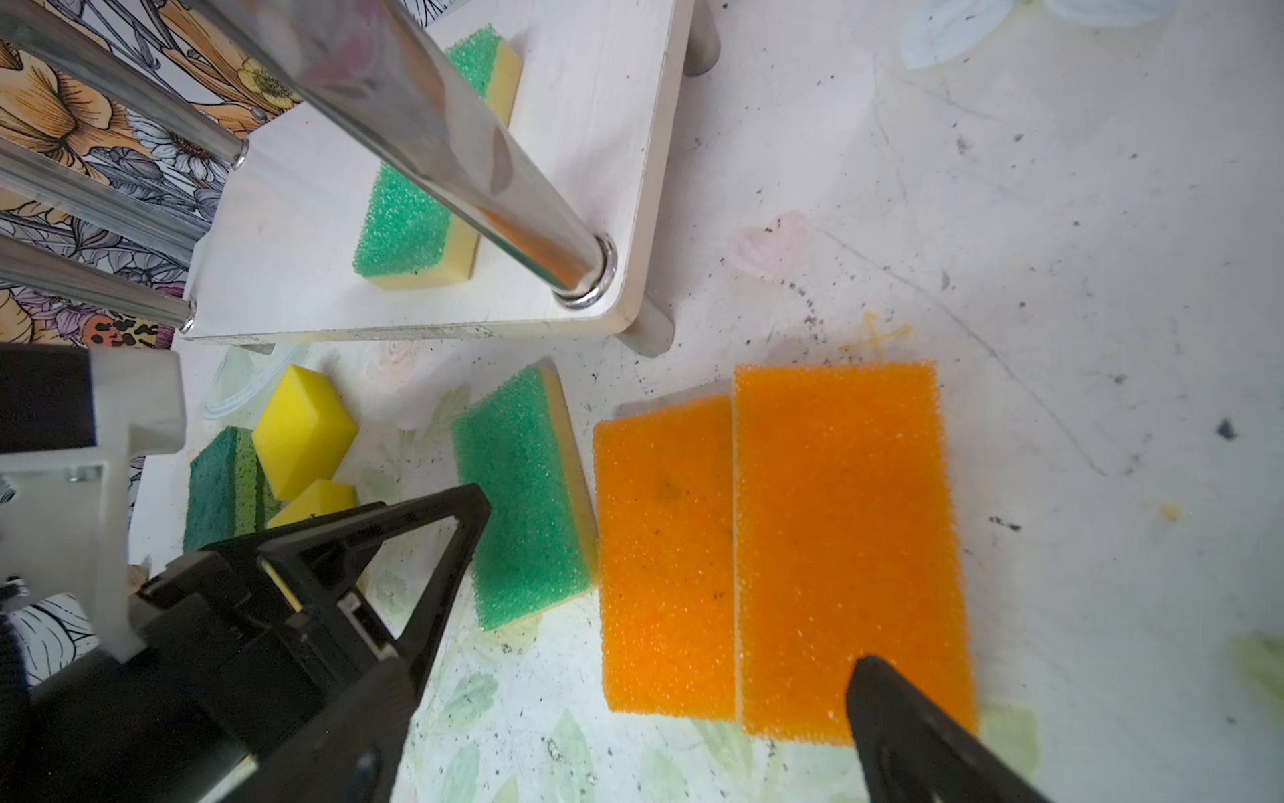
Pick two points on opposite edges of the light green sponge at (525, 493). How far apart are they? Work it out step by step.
Real size ≈ 11.5 cm
Edges: (509, 380), (542, 610)
Size in the image = √((542 - 509)² + (610 - 380)²) = 232 px
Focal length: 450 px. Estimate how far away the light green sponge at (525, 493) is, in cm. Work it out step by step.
Depth = focal length · real size / size in the image = 450 · 11.5 / 232 = 22.3 cm
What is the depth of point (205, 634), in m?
0.125
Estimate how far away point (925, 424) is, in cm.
14.8
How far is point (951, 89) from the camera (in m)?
0.187
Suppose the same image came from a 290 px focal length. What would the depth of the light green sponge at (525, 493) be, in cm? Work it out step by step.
Depth = focal length · real size / size in the image = 290 · 11.5 / 232 = 14.4 cm
